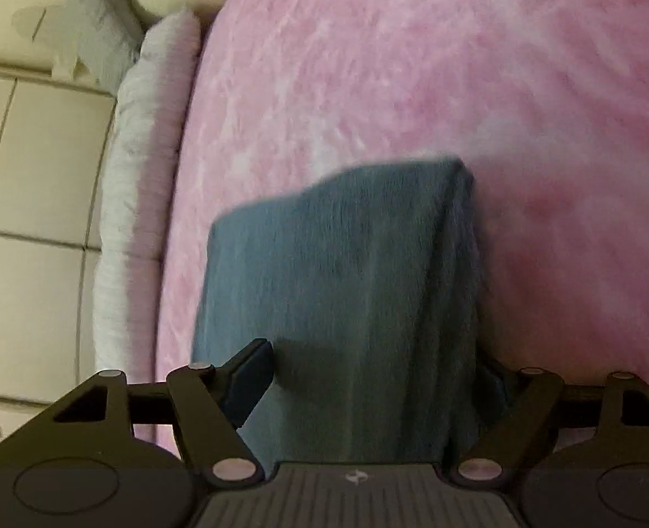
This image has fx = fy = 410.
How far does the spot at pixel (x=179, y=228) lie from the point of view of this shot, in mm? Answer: Depth: 706 millimeters.
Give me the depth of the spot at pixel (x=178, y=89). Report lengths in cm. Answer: About 78.4 centimeters from the camera.
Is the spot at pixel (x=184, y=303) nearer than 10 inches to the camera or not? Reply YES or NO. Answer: NO
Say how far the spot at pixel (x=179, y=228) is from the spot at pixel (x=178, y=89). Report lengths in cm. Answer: About 31.7 centimeters apart.
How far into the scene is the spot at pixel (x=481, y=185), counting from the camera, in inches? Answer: The camera is 5.4 inches from the spot at pixel (x=481, y=185).
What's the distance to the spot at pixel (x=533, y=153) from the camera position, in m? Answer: Estimated at 0.118 meters.
